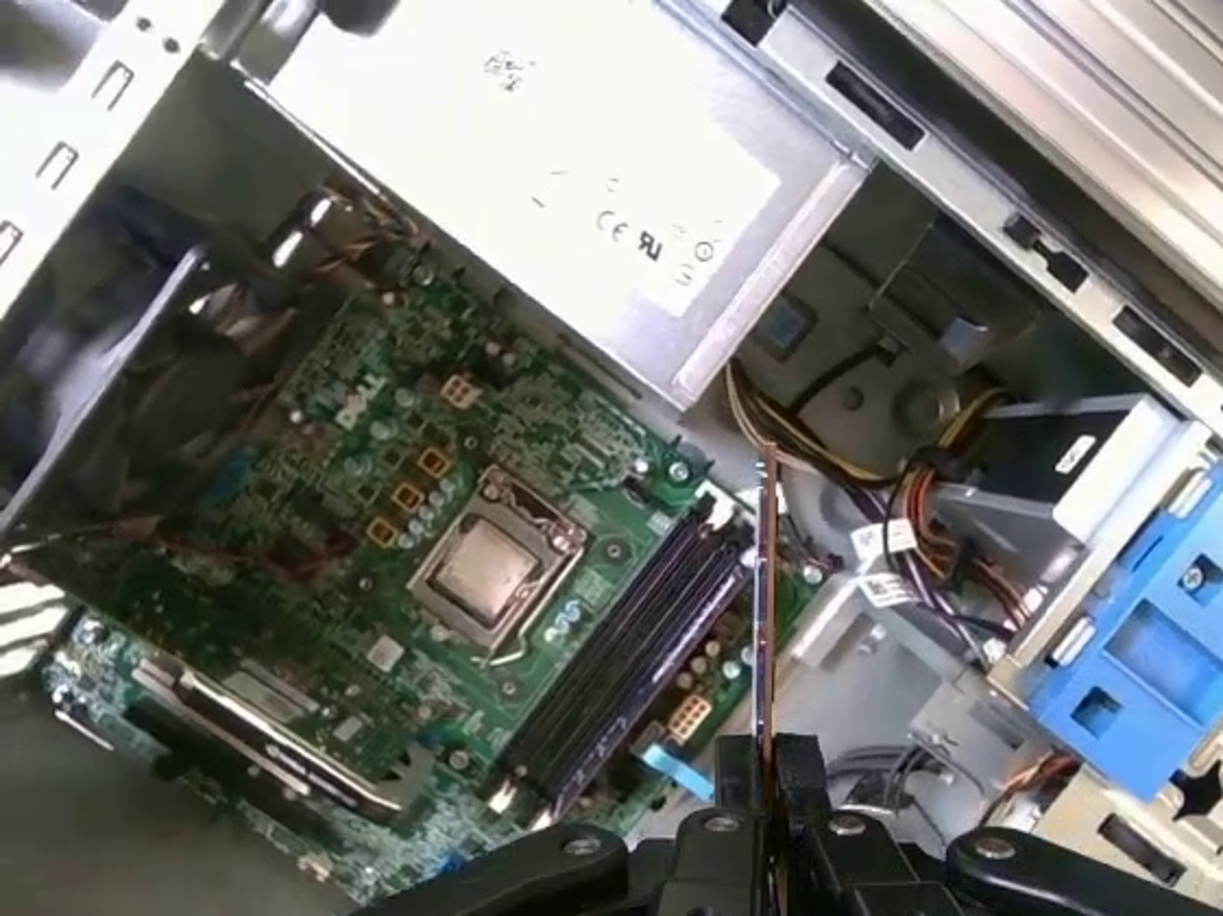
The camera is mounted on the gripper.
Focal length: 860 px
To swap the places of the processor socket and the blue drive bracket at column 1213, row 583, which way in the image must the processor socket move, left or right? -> Right.
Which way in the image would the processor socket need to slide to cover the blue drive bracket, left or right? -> Right.
